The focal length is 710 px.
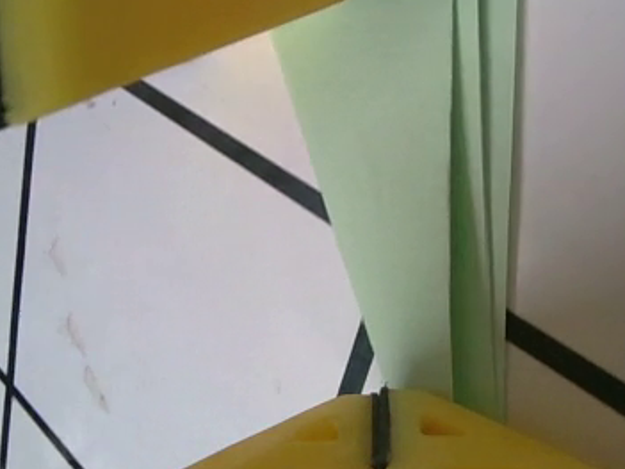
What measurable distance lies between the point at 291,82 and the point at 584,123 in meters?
0.04

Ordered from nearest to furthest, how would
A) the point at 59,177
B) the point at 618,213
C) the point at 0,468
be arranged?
the point at 618,213, the point at 59,177, the point at 0,468

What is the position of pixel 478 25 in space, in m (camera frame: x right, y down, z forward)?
(0.020, -0.025, 0.082)

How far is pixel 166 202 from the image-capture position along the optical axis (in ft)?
0.44

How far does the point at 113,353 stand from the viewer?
15.9 cm

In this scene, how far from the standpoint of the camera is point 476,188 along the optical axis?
0.283 feet

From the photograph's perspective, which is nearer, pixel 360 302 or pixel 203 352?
pixel 360 302

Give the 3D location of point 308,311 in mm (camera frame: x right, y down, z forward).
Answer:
(0, 12, 115)

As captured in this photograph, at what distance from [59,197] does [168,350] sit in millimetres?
45

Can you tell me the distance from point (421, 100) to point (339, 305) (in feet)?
0.12

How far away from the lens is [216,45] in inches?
2.45

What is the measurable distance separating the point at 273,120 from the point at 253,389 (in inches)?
1.92

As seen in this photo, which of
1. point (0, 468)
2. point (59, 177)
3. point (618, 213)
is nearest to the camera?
point (618, 213)

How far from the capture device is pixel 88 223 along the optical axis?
0.509 ft

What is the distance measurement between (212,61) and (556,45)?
6.1 cm

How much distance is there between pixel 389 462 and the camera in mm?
73

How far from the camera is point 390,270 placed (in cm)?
9.8

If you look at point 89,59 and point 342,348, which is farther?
point 342,348

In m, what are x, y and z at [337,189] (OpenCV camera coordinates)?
(0.004, -0.007, 0.102)

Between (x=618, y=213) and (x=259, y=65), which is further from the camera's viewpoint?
(x=259, y=65)

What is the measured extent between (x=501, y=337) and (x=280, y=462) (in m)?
0.03

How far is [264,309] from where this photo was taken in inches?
4.81

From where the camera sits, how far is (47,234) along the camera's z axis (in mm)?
168
